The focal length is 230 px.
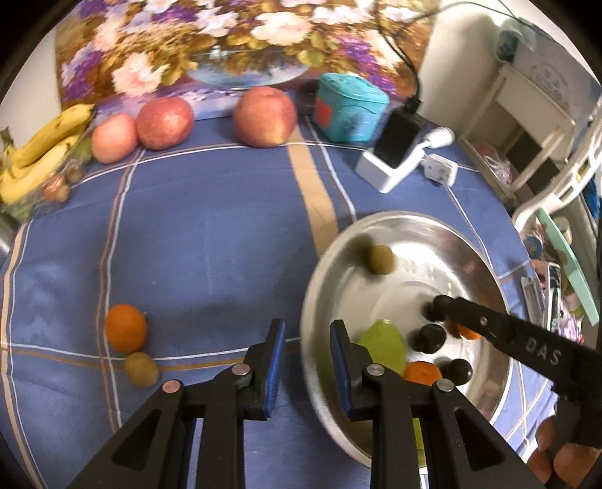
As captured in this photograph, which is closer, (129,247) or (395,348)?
(395,348)

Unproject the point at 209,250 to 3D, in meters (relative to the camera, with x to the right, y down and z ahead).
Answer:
(-0.079, -0.011, 0.179)

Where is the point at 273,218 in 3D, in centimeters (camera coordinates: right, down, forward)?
(-2.7, -4.1, 20.2)

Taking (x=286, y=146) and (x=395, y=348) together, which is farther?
(x=286, y=146)

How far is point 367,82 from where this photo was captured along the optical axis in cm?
23.1

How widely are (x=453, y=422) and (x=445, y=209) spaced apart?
0.293 meters

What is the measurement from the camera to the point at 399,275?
205 mm

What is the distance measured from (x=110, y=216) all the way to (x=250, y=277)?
6.76 inches

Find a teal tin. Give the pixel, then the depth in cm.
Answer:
[350, 107], 22.9 cm

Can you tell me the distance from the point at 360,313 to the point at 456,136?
0.584 meters

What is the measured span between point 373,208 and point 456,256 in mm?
108

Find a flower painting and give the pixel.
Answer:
(226, 45)

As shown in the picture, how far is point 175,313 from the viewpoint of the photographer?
0.153m

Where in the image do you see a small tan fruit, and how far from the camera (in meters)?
(141, 369), 0.115 meters

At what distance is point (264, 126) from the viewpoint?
0.214 m

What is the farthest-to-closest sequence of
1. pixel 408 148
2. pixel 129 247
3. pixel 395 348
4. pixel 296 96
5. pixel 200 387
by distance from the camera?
pixel 296 96 → pixel 408 148 → pixel 129 247 → pixel 395 348 → pixel 200 387

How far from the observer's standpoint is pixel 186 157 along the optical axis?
22.2 cm

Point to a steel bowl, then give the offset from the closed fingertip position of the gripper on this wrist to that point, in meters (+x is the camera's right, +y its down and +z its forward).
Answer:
[444, 226], offset (0.146, -0.074, 0.075)

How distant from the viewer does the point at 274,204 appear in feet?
0.684

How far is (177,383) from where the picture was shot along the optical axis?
63 mm

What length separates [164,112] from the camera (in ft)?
0.610
